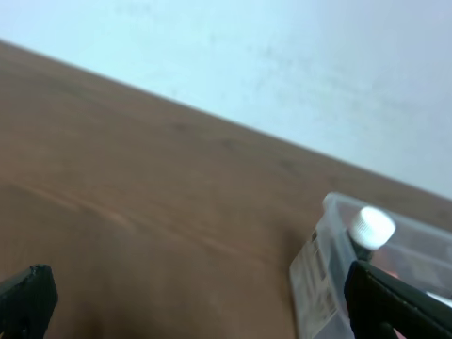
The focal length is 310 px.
Question: What is the distance between the camera and the container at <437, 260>?
a: 33 centimetres
b: 52 centimetres
Answer: a

Question: How far is the white cap at <372, 230> laterally from where the fingertips are?
a: 14 centimetres right
b: 14 centimetres left
Answer: a

Question: how far is the container off the gripper centerline, left or right?
a: 26 centimetres left
b: 26 centimetres right
Answer: b

